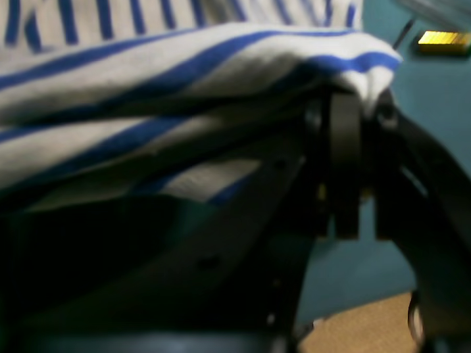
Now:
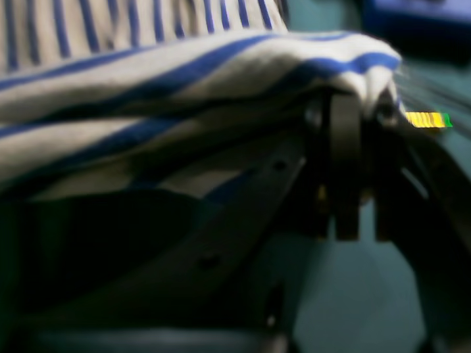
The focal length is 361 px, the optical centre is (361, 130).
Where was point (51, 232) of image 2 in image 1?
hidden
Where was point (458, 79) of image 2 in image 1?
out of view
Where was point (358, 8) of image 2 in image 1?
out of view
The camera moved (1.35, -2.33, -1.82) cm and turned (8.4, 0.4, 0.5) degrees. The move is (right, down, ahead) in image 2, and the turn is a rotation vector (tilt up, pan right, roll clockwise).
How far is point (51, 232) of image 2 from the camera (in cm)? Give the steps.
Match in image 1: hidden, so can't triangulate
Depth by eye ~ 21.7 cm
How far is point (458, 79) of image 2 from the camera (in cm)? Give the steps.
Match in image 1: out of view, so can't triangulate
Depth by eye ~ 33.6 cm
